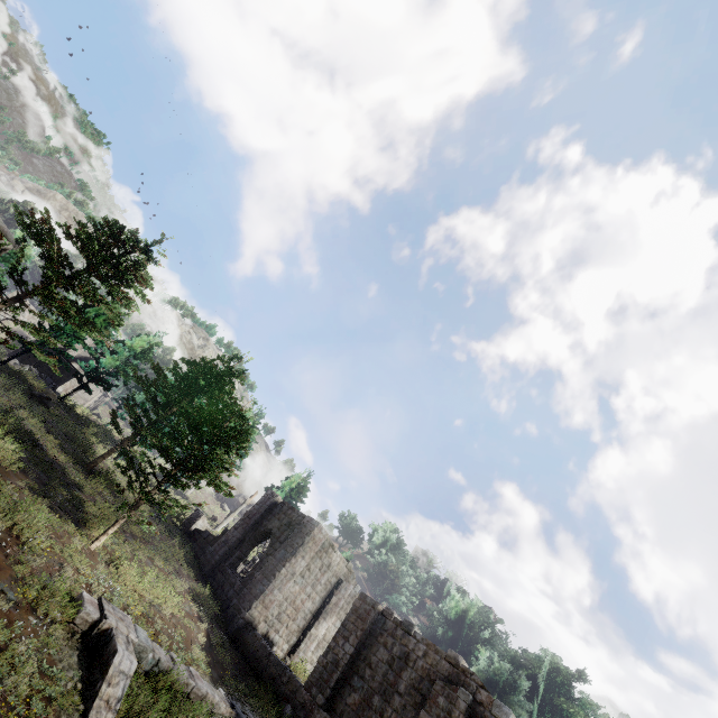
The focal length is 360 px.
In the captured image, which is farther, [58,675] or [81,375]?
[81,375]

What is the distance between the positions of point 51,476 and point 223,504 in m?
43.4

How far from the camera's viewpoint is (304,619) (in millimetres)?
21875

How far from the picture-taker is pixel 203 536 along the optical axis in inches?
976

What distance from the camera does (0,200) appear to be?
73812mm

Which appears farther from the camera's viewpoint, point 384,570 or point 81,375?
point 384,570

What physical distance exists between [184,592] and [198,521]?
30.9 feet

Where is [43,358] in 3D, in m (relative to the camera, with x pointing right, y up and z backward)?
(-14.67, 0.03, -16.67)

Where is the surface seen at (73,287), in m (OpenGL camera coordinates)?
(-12.89, 3.22, -16.20)

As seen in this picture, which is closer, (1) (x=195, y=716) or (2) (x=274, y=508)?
(1) (x=195, y=716)

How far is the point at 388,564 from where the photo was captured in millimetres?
70750

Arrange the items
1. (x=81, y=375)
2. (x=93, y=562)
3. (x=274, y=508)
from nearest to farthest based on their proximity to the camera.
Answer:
(x=93, y=562), (x=274, y=508), (x=81, y=375)

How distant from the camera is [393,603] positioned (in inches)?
2506

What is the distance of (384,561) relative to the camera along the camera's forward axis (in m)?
70.5

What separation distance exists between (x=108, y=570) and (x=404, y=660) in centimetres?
1208

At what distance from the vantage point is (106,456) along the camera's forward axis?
2192cm

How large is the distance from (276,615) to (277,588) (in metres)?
1.93

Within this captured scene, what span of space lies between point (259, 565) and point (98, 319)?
23986mm

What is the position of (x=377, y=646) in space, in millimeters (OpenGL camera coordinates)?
(808, -12556, -15664)

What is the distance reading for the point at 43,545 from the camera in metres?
10.6

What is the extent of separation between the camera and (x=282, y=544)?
70.4ft

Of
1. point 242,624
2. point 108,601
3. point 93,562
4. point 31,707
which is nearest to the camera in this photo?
point 31,707

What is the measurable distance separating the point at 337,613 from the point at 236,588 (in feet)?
24.6
